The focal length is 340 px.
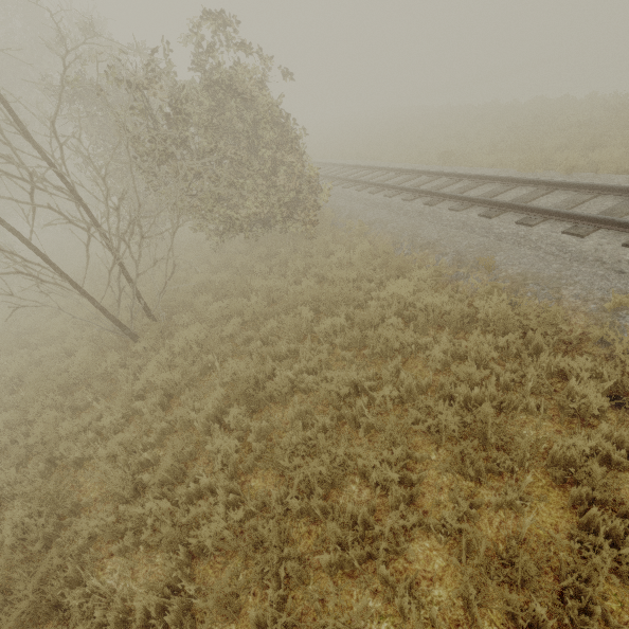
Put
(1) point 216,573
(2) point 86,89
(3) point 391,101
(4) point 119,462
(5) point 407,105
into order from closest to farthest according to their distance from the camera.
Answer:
(1) point 216,573, (4) point 119,462, (2) point 86,89, (5) point 407,105, (3) point 391,101

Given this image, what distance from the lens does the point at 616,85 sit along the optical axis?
22.6m

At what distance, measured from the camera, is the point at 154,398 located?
5.80 m

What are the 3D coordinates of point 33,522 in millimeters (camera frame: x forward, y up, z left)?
(4281, -2602, 3525)

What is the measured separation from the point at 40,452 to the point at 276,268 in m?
6.32

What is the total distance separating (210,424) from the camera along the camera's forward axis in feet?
16.9

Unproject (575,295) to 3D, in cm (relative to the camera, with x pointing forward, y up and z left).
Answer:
(512, 29, -394)

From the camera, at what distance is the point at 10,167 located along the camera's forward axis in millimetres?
16102

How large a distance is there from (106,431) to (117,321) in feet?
8.28

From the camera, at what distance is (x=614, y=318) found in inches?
181

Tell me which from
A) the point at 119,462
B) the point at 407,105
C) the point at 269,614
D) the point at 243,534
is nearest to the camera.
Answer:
the point at 269,614

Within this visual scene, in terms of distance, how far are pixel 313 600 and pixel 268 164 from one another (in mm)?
9325

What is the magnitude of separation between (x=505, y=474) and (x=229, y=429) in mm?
3731

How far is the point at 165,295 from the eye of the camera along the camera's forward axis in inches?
381

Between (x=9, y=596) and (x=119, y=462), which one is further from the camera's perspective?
(x=119, y=462)

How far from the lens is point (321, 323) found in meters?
6.59

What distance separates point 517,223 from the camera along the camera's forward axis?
7.13 metres

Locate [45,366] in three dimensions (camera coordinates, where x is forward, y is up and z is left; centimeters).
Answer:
(812, -124, 645)

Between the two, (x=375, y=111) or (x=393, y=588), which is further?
(x=375, y=111)

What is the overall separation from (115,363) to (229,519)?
185 inches

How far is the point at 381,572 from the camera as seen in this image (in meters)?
3.12

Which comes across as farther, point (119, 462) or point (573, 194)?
point (573, 194)
